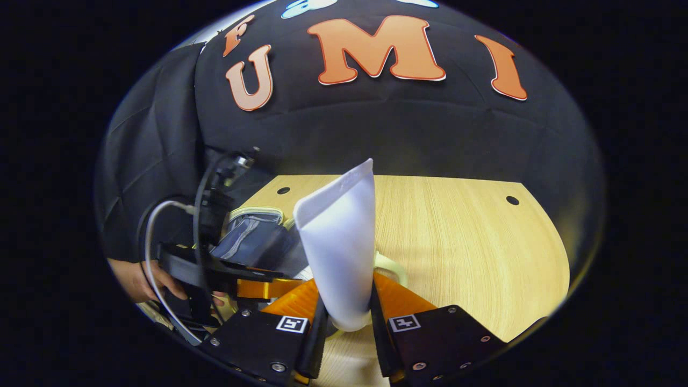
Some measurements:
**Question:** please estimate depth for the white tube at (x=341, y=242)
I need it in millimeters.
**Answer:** 71 mm.

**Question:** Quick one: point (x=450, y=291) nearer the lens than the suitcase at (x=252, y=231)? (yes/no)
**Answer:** Yes

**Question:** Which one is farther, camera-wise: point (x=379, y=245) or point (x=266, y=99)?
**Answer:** Point (x=266, y=99), by depth.

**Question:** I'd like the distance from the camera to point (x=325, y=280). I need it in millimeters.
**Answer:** Estimated at 76 mm.

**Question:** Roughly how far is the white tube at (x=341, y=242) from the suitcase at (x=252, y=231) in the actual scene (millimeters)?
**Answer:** It's about 419 mm.

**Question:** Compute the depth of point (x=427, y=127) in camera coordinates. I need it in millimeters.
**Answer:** 425 mm or so.

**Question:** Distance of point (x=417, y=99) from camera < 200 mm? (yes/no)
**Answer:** No

